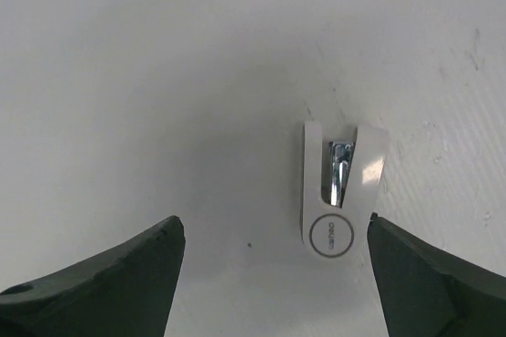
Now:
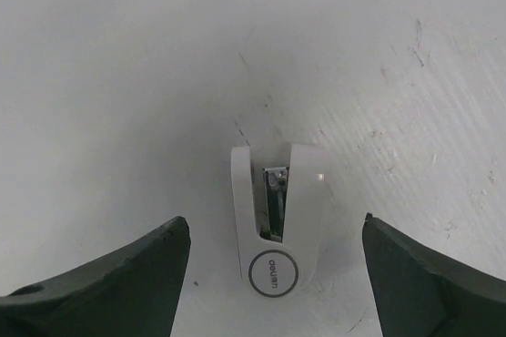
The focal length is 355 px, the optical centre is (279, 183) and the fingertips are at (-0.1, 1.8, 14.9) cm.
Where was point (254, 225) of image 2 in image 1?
[319, 189]
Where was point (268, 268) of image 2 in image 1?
[328, 230]
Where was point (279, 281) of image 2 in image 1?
[336, 243]
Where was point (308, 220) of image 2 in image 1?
[366, 191]
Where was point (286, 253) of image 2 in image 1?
[344, 218]
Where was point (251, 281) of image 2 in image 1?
[311, 241]
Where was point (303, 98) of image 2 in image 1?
[368, 87]
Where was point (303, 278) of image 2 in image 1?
[358, 241]
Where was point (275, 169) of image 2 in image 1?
[342, 143]
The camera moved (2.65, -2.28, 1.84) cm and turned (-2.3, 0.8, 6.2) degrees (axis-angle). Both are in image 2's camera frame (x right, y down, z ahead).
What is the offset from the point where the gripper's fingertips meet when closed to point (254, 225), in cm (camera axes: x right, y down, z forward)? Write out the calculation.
Same point in image 1: (319, 189)
Lens distortion: small
Without the rotation = (319, 189) rotated by (2.3, -0.8, -6.2) degrees = (314, 171)
Disparity in x = 314 − 254 = 60 px
Pixels from centre = 314 − 279 = 35 px
Depth = (focal length × move right − pixels from centre × move ahead) / disparity = (355 × 2.65 − 35 × 1.84) / 60 = (940.75 − 64.4) / 60 = 876.35 / 60 = 14.6 cm
Right of the camera = (x − centre x) × depth / focal length = (254 − 279) × 14.6 / 355 = -1.0 cm
Down from the camera = (y − centre y) × depth / focal length = (225 − 183) × 14.6 / 355 = 1.7 cm
Offset = (right, down, depth) − fingertips = (-1.0, 1.7, 14.6) − (-0.1, 1.8, 14.9) = (-0.9, -0.1, -0.3) cm
Between the fingers? yes
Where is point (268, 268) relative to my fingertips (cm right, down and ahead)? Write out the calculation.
Same point in image 1: (328, 230)
Lens distortion: small
Without the rotation = (328, 230) rotated by (2.3, -0.8, -6.2) degrees = (327, 210)
Disparity in x = 327 − 268 = 59 px
Pixels from centre = 327 − 279 = 48 px
Depth = (focal length × move right − pixels from centre × move ahead) / disparity = (355 × 2.65 − 48 × 1.84) / 59 = (940.75 − 88.32) / 59 = 852.43 / 59 = 14.4 cm
Right of the camera = (x − centre x) × depth / focal length = (268 − 279) × 14.4 / 355 = -0.4 cm
Down from the camera = (y − centre y) × depth / focal length = (268 − 183) × 14.4 / 355 = 3.4 cm
Offset = (right, down, depth) − fingertips = (-0.4, 3.4, 14.4) − (-0.1, 1.8, 14.9) = (-0.3, 1.6, -0.5) cm
Between the fingers? yes
